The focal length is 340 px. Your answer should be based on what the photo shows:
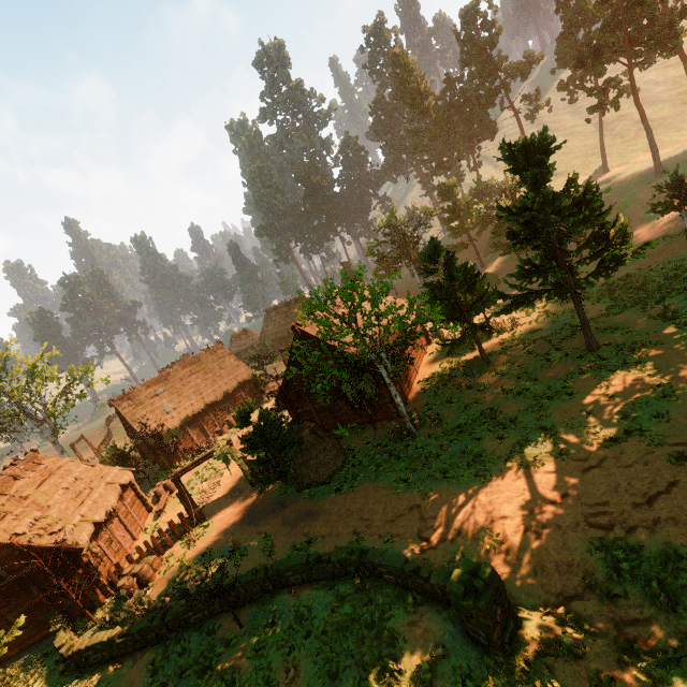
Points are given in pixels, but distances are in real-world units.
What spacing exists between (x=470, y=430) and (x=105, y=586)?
20.7 m

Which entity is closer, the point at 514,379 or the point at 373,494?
the point at 373,494

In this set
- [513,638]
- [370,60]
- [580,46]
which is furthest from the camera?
[370,60]

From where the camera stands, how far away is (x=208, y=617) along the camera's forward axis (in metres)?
13.9

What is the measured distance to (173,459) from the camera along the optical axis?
32.8m

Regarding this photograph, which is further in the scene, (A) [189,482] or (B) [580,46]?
(B) [580,46]

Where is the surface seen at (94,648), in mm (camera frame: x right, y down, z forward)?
(-10111, 12426, 13977)

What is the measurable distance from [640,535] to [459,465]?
673 cm

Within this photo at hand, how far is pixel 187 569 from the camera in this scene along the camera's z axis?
57.0 feet

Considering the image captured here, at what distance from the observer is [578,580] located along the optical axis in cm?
1006

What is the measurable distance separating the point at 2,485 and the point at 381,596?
22.1 meters

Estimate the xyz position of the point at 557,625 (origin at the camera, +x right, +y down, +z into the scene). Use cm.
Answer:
(560, 736, 898)

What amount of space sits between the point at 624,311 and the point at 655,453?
1174cm

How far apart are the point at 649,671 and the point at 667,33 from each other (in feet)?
172

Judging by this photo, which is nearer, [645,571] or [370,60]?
[645,571]

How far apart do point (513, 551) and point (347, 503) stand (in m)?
8.00

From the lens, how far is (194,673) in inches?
474

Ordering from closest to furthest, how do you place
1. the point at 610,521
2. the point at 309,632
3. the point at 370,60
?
the point at 610,521 → the point at 309,632 → the point at 370,60

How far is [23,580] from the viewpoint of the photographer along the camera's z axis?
1692cm

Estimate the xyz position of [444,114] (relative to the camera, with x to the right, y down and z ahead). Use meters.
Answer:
(17.70, -39.99, 59.94)

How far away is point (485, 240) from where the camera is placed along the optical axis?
2199 inches

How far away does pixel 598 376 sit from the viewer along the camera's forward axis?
16.6 m

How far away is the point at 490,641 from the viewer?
8.70m
